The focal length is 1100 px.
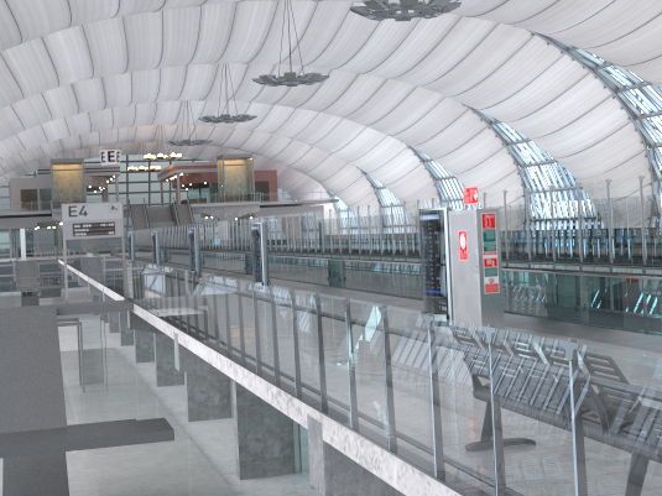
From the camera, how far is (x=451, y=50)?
6388 cm

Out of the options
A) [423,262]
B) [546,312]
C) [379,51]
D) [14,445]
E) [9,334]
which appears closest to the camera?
[546,312]

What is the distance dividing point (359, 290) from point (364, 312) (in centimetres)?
1660

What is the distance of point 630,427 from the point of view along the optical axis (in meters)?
4.72

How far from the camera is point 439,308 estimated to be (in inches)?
658

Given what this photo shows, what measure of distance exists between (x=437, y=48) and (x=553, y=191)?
46306 millimetres

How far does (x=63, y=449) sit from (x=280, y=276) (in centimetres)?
1309

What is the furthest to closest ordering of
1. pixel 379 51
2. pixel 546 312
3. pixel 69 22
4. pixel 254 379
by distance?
pixel 379 51, pixel 69 22, pixel 546 312, pixel 254 379

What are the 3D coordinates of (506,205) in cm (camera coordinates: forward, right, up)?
(2067, 333, 80)

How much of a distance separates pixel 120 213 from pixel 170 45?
3349 cm

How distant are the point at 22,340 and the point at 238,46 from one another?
39469 mm

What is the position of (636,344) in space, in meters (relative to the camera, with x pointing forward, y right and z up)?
(13.36, 3.74, -1.18)

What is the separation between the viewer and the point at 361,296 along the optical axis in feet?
80.5

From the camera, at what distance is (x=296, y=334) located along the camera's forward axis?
10.7 metres

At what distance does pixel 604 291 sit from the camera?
46.8 ft

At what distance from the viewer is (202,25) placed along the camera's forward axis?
5948 cm

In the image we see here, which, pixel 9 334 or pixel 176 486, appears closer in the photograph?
pixel 9 334

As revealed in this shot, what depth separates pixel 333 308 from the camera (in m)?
9.34

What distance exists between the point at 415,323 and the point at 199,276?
965cm

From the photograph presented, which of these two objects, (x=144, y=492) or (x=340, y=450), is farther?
(x=144, y=492)

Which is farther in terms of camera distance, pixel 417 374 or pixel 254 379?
pixel 254 379

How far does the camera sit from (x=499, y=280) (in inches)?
595

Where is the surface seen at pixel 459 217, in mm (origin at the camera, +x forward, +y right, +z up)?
(15589, 1837, 443)
